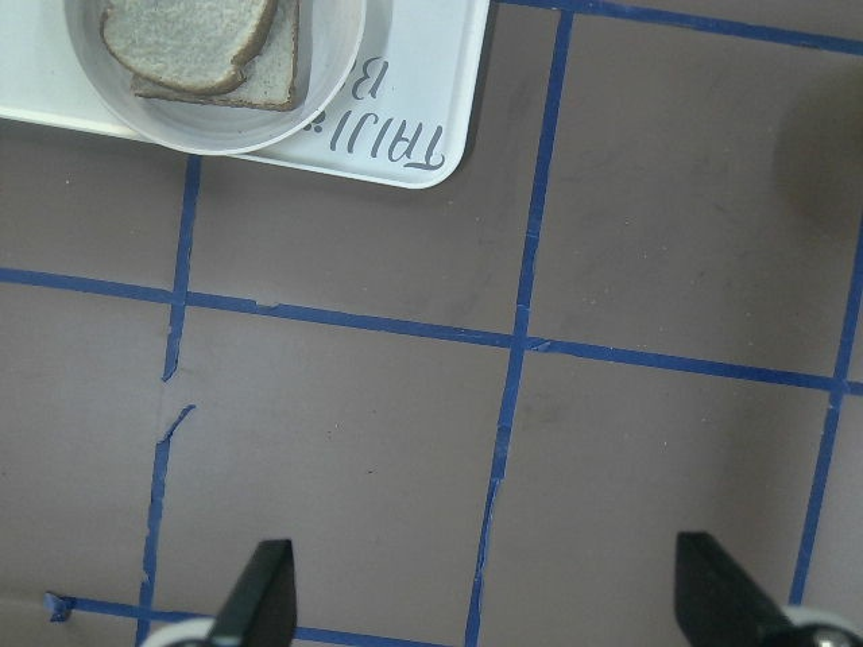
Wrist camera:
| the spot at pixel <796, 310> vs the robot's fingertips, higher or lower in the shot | Higher. |
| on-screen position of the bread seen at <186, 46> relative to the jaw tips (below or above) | Above. |
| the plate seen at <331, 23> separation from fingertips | 37.9 cm. |
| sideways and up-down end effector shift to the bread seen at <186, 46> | Left by 16.9 cm, up by 20.5 cm. |
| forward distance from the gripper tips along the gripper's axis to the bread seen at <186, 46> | 25.7 cm. |
